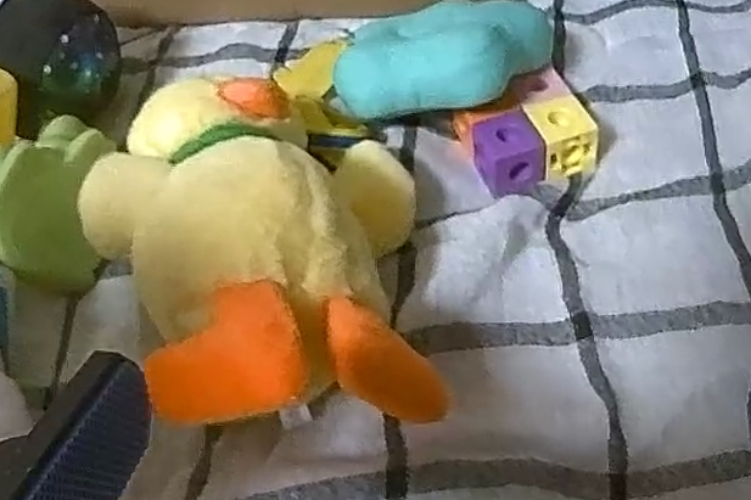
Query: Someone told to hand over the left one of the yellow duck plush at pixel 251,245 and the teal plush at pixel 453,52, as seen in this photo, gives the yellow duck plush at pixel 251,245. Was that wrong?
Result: No.
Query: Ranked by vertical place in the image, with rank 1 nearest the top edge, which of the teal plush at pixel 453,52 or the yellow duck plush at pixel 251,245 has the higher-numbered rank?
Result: The yellow duck plush.
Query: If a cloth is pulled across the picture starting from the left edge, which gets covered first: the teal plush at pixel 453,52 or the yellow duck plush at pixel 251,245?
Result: The yellow duck plush.
